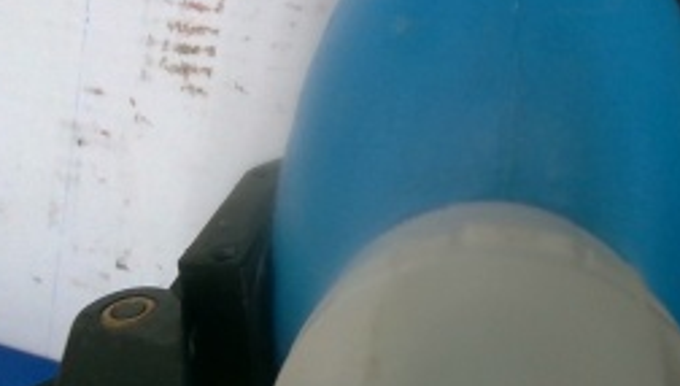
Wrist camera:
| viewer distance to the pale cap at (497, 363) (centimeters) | 5.7 |
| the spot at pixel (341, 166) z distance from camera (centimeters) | 8.1 |
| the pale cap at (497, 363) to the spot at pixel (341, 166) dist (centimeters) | 3.5 |
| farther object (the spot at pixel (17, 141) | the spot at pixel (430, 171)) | spot at pixel (17, 141) |
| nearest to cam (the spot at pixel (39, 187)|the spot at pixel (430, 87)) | spot at pixel (430, 87) |
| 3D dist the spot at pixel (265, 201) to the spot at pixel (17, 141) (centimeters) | 32.5 |
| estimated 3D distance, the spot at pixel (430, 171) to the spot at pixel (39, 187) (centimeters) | 34.9 |
